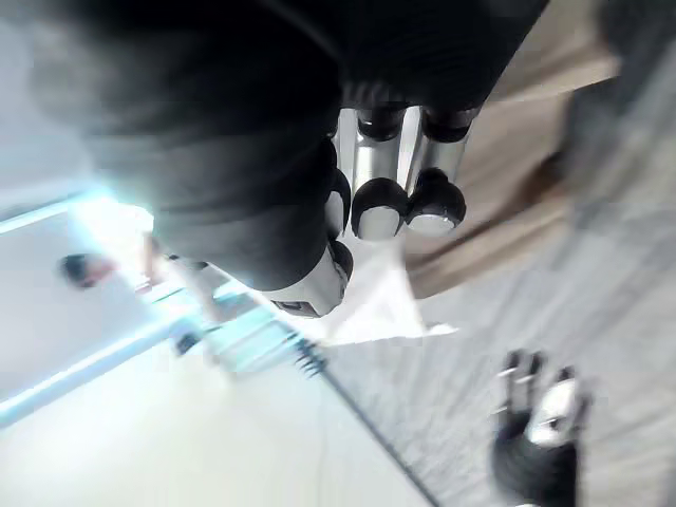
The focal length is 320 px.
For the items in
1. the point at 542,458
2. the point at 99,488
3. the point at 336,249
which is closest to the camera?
the point at 336,249

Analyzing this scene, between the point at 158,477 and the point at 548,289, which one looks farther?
the point at 158,477

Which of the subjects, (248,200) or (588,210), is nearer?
(248,200)

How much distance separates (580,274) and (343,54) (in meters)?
0.74

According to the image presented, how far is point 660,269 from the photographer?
53.2cm

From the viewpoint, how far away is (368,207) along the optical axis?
0.12 m

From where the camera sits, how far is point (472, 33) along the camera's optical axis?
0.07m

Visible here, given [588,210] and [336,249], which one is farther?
[588,210]

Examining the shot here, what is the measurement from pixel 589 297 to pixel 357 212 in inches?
28.34

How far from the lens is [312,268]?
0.298 feet

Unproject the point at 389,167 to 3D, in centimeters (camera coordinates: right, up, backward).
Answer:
(2.5, 4.1, -13.3)

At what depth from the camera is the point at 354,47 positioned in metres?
0.06

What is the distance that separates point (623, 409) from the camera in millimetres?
689

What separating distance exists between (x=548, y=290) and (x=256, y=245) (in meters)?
0.78

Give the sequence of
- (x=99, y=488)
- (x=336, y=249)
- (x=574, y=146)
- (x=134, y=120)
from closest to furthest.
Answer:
(x=134, y=120) → (x=336, y=249) → (x=574, y=146) → (x=99, y=488)

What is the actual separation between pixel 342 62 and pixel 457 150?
80 millimetres

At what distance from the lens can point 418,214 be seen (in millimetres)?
125

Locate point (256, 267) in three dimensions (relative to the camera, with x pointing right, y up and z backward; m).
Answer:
(-0.018, -0.001, -0.080)

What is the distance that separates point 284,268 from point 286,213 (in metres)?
0.02

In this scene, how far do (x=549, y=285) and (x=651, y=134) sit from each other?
0.32 meters

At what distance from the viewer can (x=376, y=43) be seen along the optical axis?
0.07 m

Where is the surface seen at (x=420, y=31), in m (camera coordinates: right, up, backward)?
(0.019, 0.048, -0.066)

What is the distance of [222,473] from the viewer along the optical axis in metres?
1.94
